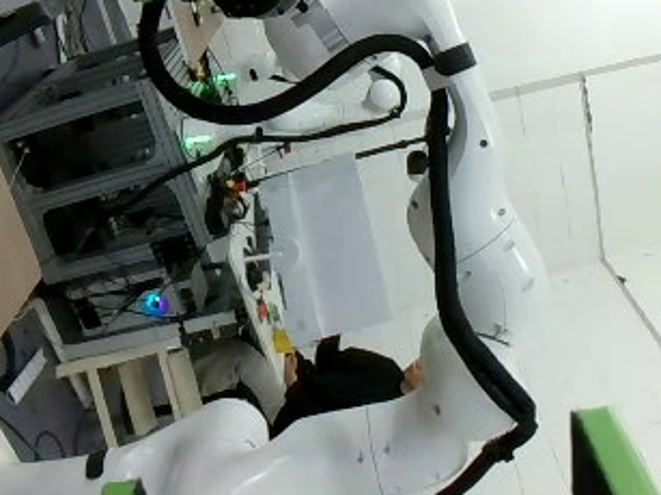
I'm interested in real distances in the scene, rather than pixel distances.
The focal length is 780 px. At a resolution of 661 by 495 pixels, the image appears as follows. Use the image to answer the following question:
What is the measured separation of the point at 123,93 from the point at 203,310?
31.07 inches

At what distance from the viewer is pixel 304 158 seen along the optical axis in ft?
9.22

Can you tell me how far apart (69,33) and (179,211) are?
3.811ft

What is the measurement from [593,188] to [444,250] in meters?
3.51

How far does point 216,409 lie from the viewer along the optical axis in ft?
3.05

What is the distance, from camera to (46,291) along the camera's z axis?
2.70 meters

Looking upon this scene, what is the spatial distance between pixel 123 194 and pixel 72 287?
387 mm

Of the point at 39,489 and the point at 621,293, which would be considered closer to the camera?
the point at 39,489

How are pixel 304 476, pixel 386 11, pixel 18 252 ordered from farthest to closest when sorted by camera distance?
pixel 18 252, pixel 304 476, pixel 386 11

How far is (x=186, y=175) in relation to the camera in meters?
2.39

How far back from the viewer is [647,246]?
13.491 feet

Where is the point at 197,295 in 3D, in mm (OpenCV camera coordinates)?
(-459, 167, 2666)

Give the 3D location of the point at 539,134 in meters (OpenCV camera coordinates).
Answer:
(1.067, -0.576, 3.873)

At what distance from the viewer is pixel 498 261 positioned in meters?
0.74

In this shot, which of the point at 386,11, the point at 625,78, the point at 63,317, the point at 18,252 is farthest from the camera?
the point at 625,78

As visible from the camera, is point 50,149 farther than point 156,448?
Yes

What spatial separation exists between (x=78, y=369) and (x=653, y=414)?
2.29 meters

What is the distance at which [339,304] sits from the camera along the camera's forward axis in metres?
2.52

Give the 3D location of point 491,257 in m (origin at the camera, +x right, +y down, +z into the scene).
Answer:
(0.156, 0.010, 0.744)

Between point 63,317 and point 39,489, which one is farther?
point 63,317

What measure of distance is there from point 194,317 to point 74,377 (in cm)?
61.5

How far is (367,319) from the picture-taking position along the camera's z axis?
250.8 cm

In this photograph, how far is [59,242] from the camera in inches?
109.17
